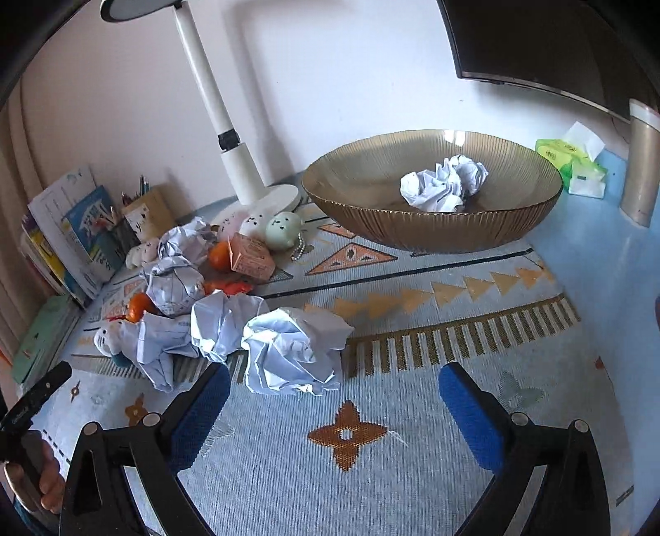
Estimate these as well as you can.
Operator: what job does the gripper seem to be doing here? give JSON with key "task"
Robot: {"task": "picking up crumpled paper balls and putting them in the bowl"}
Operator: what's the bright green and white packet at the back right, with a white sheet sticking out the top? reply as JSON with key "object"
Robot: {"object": "pack of tissues"}
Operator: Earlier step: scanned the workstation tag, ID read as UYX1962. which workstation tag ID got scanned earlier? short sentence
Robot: The scanned workstation tag ID was UYX1962.
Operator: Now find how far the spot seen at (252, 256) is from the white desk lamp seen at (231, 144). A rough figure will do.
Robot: roughly 231 mm
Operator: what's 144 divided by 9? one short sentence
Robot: 144 divided by 9 is 16.
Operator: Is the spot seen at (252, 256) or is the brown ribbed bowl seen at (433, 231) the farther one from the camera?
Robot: the spot seen at (252, 256)
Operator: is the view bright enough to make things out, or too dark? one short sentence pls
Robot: It's bright enough to make things out clearly.
